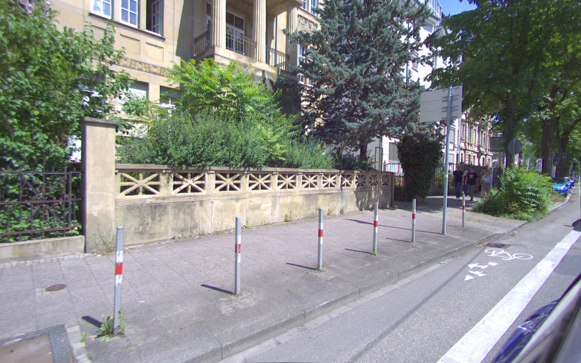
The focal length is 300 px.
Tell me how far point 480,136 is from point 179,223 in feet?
169

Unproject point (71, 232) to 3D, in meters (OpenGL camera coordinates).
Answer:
(-3.36, -0.83, -4.70)

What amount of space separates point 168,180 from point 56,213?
178 centimetres

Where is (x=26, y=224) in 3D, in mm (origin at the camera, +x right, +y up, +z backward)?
(-3748, -648, -4330)

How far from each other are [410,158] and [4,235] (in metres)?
14.0

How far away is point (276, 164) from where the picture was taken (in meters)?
8.48

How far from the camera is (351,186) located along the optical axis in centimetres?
1013

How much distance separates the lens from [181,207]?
5.85 metres

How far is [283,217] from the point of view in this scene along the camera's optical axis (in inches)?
308

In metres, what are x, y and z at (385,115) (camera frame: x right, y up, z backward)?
(3.09, 1.89, -9.39)

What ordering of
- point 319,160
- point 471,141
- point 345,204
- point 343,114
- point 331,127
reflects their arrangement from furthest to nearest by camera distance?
point 471,141 → point 343,114 → point 331,127 → point 345,204 → point 319,160

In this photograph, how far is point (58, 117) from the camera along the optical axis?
15.7 feet

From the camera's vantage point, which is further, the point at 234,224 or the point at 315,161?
the point at 315,161

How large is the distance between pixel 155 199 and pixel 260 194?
248 centimetres

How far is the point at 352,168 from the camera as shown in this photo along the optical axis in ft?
34.5

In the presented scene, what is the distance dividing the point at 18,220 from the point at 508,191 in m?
14.2

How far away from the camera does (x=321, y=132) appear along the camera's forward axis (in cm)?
1116

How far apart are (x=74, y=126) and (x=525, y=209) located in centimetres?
1428

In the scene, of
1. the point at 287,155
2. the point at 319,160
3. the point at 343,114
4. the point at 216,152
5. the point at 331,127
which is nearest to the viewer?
the point at 216,152

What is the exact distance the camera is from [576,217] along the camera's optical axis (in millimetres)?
11047

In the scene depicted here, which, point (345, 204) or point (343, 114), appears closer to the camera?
point (345, 204)

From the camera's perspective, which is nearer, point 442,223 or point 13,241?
point 13,241

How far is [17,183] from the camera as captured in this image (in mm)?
4379
